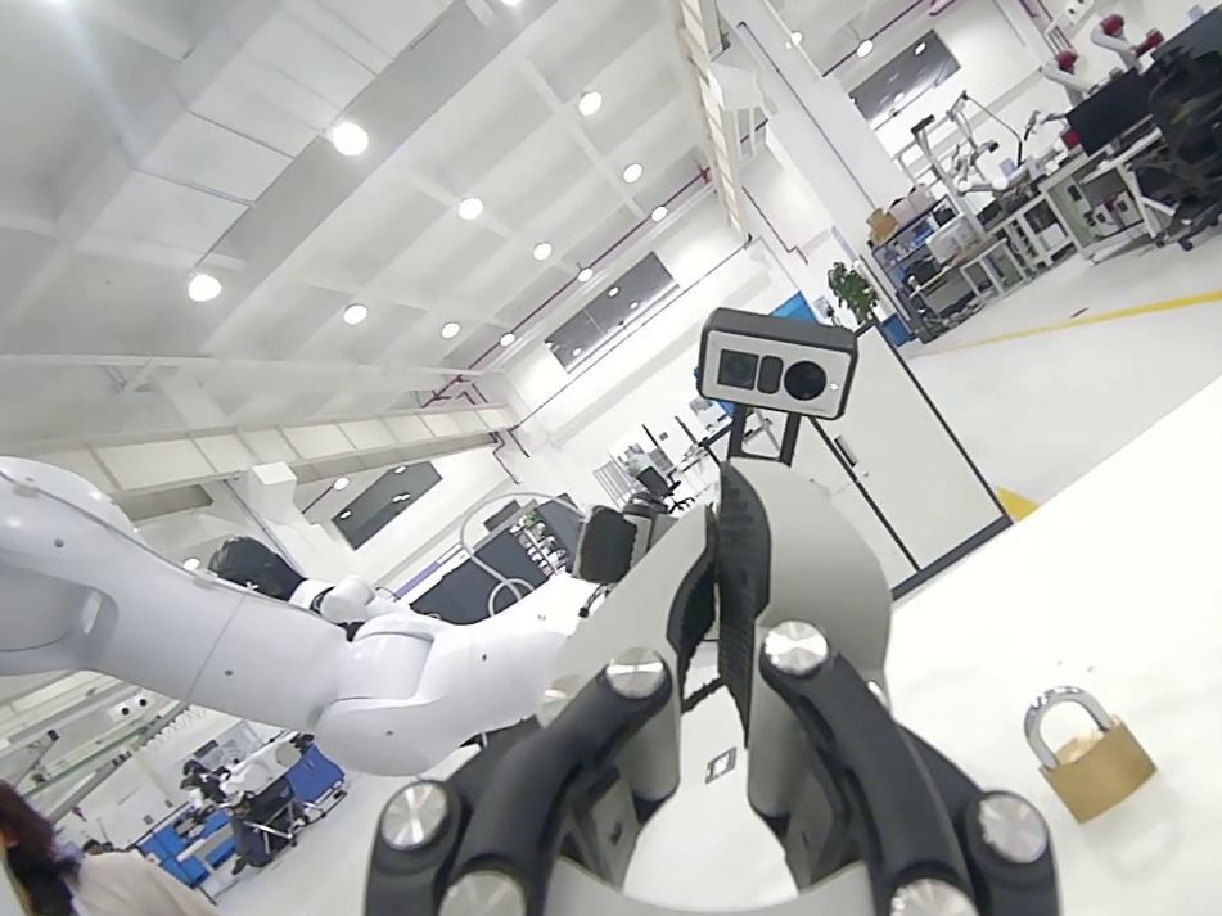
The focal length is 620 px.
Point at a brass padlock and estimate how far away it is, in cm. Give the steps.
Pixel: (1091, 761)
Edges: (1043, 775), (1121, 718)
Span in pixels = √((1121 - 1043)² + (775 - 718)²) = 97 px
True span ≈ 4.4 cm
Distance from the camera = focal length · true span / span in pixels = 620 · 4.4 / 97 = 28.1 cm
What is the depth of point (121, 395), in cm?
385.5
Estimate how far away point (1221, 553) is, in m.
0.363
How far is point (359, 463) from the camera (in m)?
5.969
